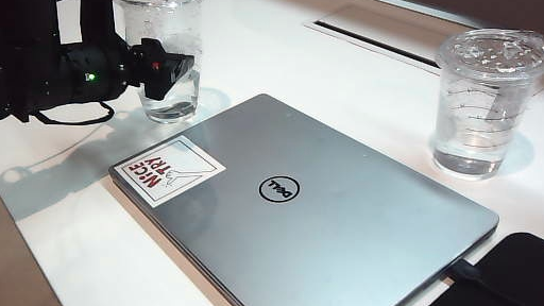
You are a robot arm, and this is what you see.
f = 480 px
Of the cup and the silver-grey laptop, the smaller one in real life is the cup.
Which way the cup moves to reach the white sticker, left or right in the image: left.
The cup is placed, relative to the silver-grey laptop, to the right in this shot.
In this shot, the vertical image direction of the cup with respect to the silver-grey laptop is up.
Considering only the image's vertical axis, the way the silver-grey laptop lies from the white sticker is down.
